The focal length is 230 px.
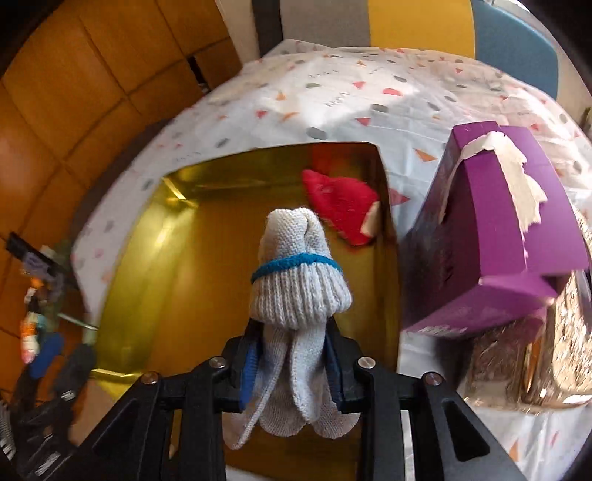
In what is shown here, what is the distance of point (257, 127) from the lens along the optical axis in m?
0.35

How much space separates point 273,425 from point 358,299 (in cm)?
12.2

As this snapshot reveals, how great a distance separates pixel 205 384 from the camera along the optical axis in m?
0.06

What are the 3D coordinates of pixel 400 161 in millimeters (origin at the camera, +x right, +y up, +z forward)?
(139, 123, 245)

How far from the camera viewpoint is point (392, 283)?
0.14 meters

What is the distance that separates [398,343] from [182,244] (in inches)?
10.17

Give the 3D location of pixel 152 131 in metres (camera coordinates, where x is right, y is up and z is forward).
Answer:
(-0.482, 0.443, 0.595)

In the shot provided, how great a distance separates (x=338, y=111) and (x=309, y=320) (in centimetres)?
35.9

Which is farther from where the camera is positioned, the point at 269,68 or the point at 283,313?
the point at 269,68

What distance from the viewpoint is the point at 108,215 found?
1.280 ft

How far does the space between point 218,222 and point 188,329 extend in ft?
0.43

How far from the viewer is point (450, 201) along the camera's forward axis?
9.9 cm

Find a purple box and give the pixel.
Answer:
(492, 229)

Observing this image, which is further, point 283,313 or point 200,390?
point 283,313

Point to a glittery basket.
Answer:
(537, 363)

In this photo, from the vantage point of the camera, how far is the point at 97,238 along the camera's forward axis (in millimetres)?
362

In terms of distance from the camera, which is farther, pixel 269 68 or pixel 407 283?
pixel 269 68

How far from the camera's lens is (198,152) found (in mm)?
371

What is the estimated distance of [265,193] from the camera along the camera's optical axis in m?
0.27
